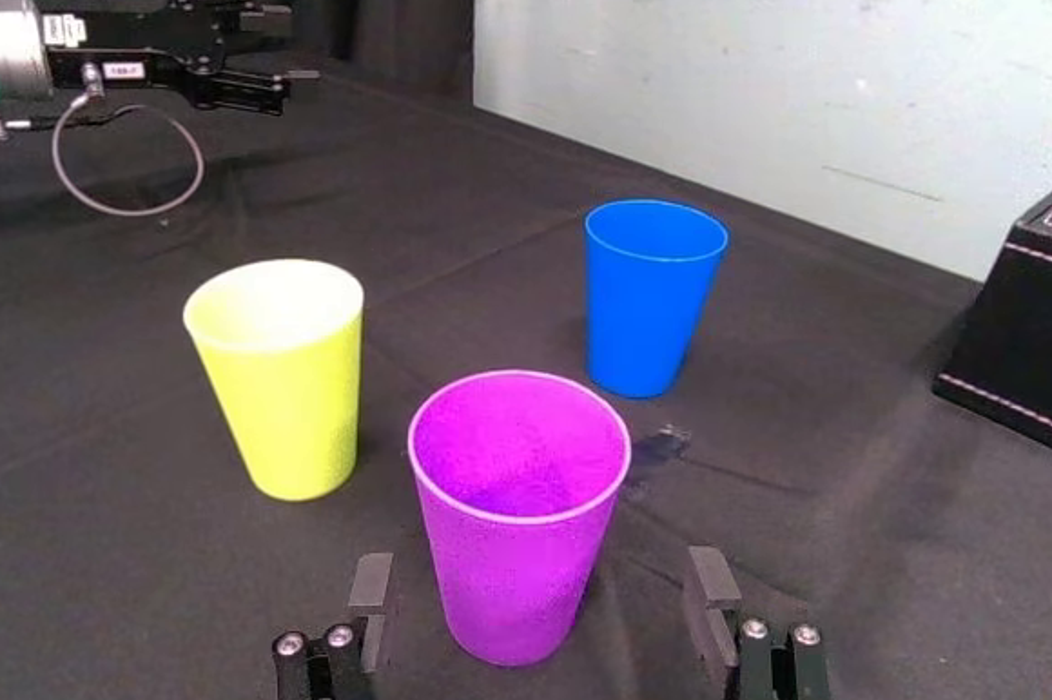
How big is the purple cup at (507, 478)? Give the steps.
Physical span: about 9.1 cm
Opposite edges: (452, 636), (544, 374)
Apparent span = sqrt((544 - 452)^2 + (636 - 374)^2) = 278 px
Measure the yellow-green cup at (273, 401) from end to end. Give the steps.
Physical span: about 9.5 cm
Opposite edges: (273, 260), (273, 497)
Apparent span = 497 - 260 = 237 px
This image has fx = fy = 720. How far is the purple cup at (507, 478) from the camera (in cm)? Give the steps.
Depth = focal length * physical span / apparent span = 720 * 9.1 / 278 = 23.6 cm
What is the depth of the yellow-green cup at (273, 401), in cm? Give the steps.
Depth = focal length * physical span / apparent span = 720 * 9.5 / 237 = 28.9 cm
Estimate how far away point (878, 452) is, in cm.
32.3
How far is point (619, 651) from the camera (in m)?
0.237
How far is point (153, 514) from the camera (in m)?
0.281
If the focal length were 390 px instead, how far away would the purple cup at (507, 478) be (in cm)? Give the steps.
Depth = focal length * physical span / apparent span = 390 * 9.1 / 278 = 12.8 cm
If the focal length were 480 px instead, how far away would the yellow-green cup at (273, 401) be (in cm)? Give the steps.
Depth = focal length * physical span / apparent span = 480 * 9.5 / 237 = 19.2 cm
